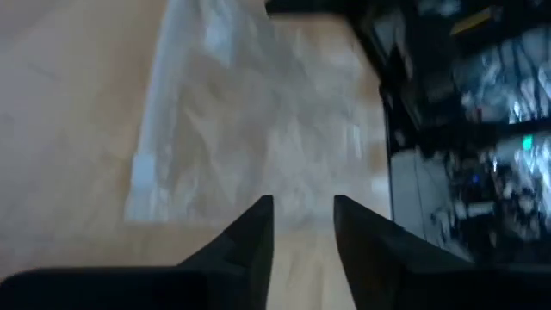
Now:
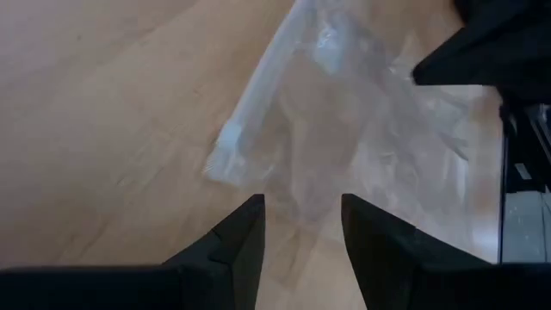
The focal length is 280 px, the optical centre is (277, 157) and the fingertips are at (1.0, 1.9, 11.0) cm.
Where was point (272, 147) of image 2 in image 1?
[190, 162]
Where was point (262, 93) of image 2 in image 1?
[165, 108]
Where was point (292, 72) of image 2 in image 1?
[187, 74]
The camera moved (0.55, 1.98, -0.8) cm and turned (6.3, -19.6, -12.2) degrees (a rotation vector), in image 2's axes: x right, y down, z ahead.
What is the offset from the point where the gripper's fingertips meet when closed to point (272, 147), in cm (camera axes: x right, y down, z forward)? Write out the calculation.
Same point in image 1: (190, 162)
Lens distortion: small
With the camera's turn undone = (190, 162) rotated by (-6.3, 19.6, 12.2) degrees = (285, 184)
Disparity in y = 184 − 147 = 37 px
Pixels from centre = 184 − 157 = 27 px
Depth = (focal length × move down − pixels from centre × move ahead) ÷ disparity = (280 × 1.98 − 27 × (-0.8)) ÷ 37 = (554.4 − (-21.6)) ÷ 37 = 576 ÷ 37 = 15.6 cm
Right of the camera = (x − centre x) × depth ÷ focal length = (272 − 277) × 15.6 ÷ 280 = -0.3 cm
Down from the camera = (y − centre y) × depth ÷ focal length = (147 − 157) × 15.6 ÷ 280 = -0.6 cm
From the fingertips = (right, down, depth) − fingertips = (-0.3, -0.6, 15.6) − (1.0, 1.9, 11.0) = (-1.3, -2.5, 4.6) cm
Between the fingers? no
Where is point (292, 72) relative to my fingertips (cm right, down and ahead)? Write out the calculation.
Same point in image 1: (187, 74)
Lens distortion: small
With the camera's turn undone = (187, 74) rotated by (-6.3, 19.6, 12.2) degrees = (301, 103)
Disparity in y = 103 − 72 = 31 px
Pixels from centre = 103 − 157 = -54 px
Depth = (focal length × move down − pixels from centre × move ahead) ÷ disparity = (280 × 1.98 − (-54) × (-0.8)) ÷ 31 = (554.4 − 43.2) ÷ 31 = 511.2 ÷ 31 = 16.5 cm
Right of the camera = (x − centre x) × depth ÷ focal length = (292 − 277) × 16.5 ÷ 280 = 0.9 cm
Down from the camera = (y − centre y) × depth ÷ focal length = (72 − 157) × 16.5 ÷ 280 = -5.0 cm
From the fingertips = (right, down, depth) − fingertips = (0.9, -5.0, 16.5) − (1.0, 1.9, 11.0) = (-0.1, -6.9, 5.5) cm
Between the fingers? no
